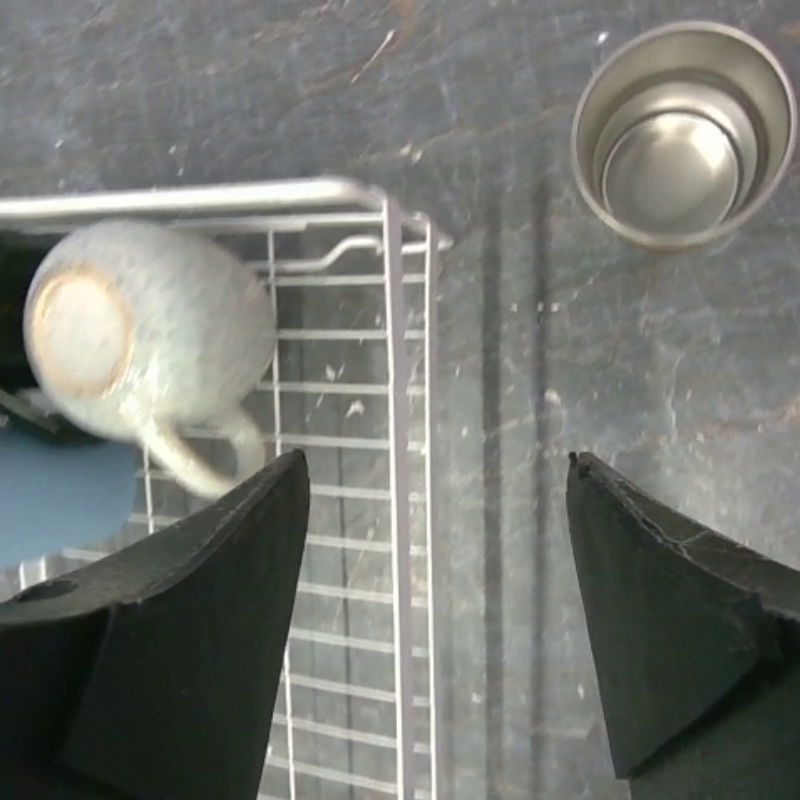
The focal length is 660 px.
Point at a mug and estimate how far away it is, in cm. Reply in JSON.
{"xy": [148, 323], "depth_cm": 25.3}
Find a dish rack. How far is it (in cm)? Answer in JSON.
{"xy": [345, 260], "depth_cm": 36.5}
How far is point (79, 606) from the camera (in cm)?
6.7
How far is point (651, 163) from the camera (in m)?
0.314
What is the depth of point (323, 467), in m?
0.383
